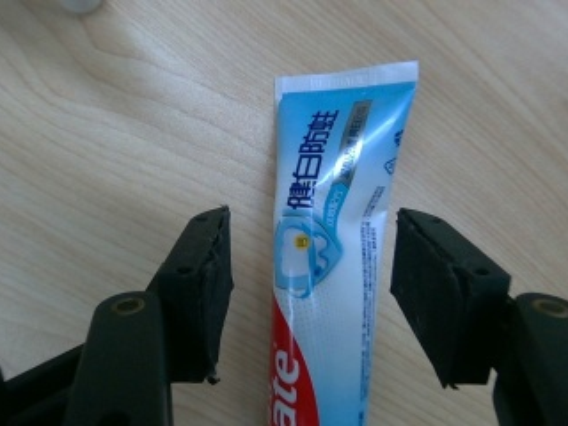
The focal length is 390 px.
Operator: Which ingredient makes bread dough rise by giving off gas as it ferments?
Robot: Yeast
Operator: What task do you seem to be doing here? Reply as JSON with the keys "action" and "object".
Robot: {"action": "pick up", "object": "toothpaste tube"}
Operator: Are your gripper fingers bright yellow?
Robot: No, the gripper fingers are black.
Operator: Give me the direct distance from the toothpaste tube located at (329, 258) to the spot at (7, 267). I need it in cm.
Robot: Approx. 12.4 cm.
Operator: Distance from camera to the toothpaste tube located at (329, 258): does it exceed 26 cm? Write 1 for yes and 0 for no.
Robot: 0
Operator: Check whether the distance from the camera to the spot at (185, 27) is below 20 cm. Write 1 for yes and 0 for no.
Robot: 1
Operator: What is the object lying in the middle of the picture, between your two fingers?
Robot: A toothpaste tube
